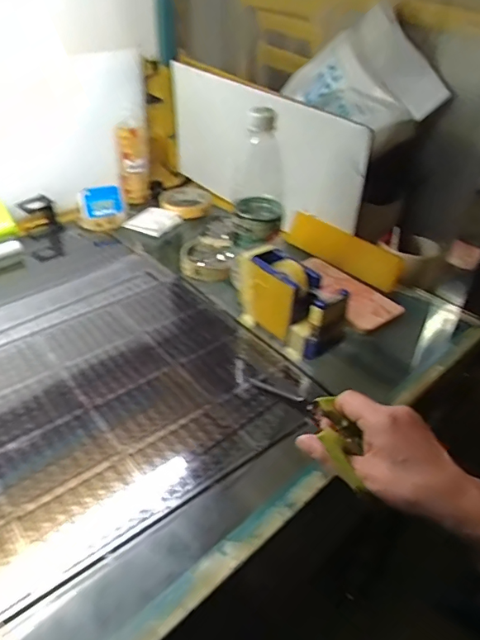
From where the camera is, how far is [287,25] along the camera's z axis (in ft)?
3.02

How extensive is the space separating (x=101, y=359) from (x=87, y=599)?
0.26 metres

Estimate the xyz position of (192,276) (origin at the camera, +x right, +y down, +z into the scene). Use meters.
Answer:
(-0.068, -0.062, 0.683)

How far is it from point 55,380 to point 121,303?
14.6cm

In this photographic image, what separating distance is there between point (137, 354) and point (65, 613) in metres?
0.27

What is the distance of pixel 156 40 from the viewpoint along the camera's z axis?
2.770 feet

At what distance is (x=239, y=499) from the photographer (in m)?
0.79

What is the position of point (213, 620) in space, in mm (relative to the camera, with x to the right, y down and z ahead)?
(-32, 360, 578)

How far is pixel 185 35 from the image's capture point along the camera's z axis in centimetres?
107.1

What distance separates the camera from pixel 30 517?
1.278ft

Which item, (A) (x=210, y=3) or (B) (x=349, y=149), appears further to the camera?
(A) (x=210, y=3)

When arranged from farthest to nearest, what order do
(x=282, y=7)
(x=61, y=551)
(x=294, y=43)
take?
(x=282, y=7), (x=294, y=43), (x=61, y=551)

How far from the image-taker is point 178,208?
2.746ft

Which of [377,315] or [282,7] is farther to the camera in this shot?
[282,7]

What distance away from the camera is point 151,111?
0.93 metres

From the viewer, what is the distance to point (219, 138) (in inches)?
33.72

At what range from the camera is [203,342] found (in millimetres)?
573

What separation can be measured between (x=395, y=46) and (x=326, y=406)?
21.03 inches

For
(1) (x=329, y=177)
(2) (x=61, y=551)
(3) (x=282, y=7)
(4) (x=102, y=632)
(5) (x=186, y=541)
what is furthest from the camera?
(3) (x=282, y=7)

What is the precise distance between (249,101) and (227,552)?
628mm

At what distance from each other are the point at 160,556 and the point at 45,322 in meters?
0.34

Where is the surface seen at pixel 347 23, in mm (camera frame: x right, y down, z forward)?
(178, -492, 810)

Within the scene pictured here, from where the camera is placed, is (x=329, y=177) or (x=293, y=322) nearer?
(x=293, y=322)
